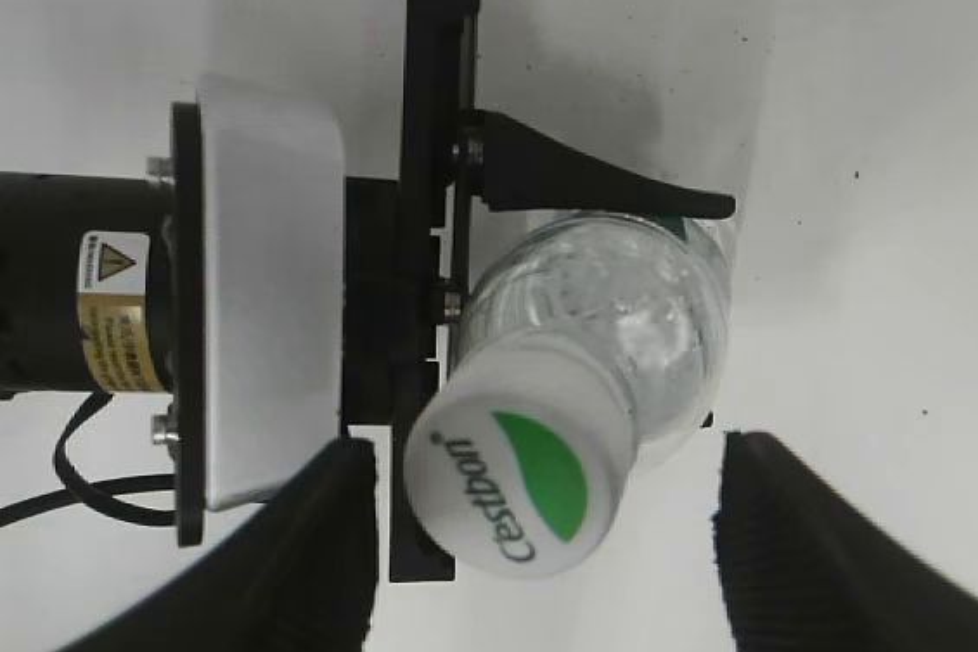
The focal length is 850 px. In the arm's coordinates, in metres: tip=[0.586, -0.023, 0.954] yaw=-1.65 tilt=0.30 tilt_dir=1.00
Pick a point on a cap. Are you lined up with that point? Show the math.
Cap: pixel (518, 473)
Where the gripper would land: (550, 496)
Error right in the image ≈ -0.003 m
Error up in the image ≈ 0.005 m
Image right, in the arm's axes = (cos(yaw), sin(yaw)) = (cos(-1.65), sin(-1.65)) = (-0.079, -0.997)
Image up, in the arm's axes = (-sin(yaw), cos(yaw)) = (0.997, -0.079)
Move = error right * image right + error up * image up = -0.003 * (-0.079, -0.997) + 0.005 * (0.997, -0.079) = (0.005, 0.003) m
Goal = tip + move = (0.586, -0.023) + (0.005, 0.003) = (0.591, -0.020) m
Length of the move = sqrt(0.005^2 + 0.003^2) = 0.006 m
Lined up (within 0.02 m)? 0.006 < 0.02, so yes
